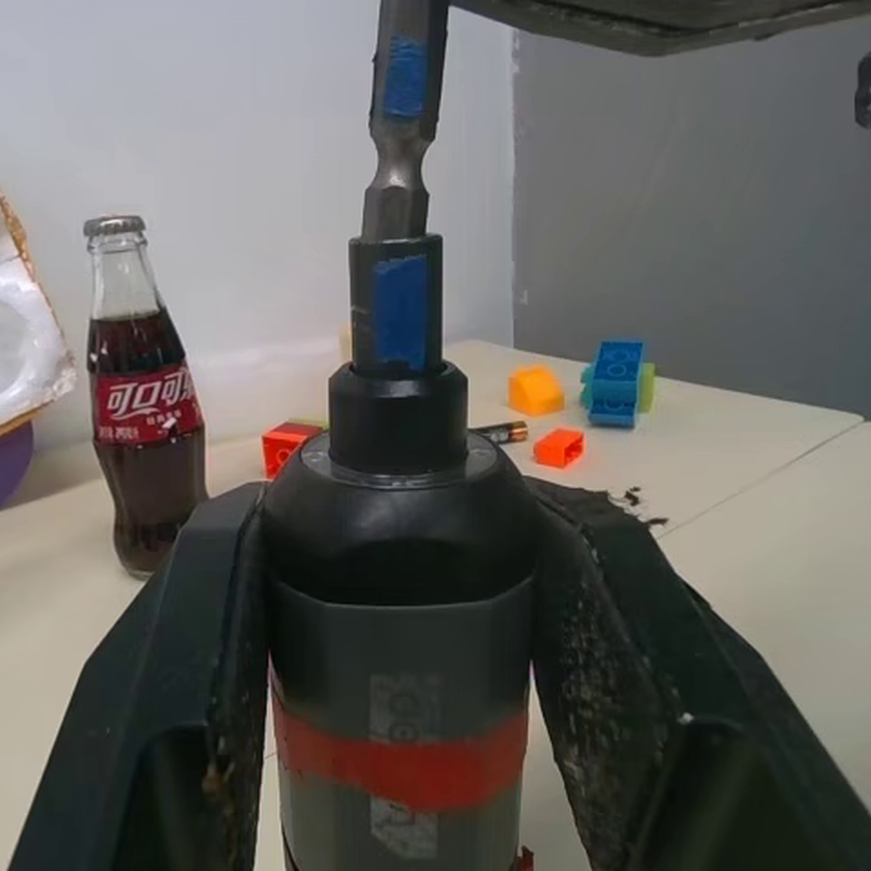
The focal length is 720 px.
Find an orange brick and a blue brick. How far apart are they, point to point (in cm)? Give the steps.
Orange brick: at (536, 391), depth ≈ 55.3 cm
Blue brick: at (619, 358), depth ≈ 52.4 cm
Gap across the image ≈ 5.8 cm
Depth gap = 55.3 - 52.4 = 2.9 cm
Distance = √(gap across the image² + depth gap²) = √(5.8² + 2.9²) = 6.5 cm
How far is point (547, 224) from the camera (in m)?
0.789
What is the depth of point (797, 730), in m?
0.061
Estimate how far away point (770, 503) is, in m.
0.387
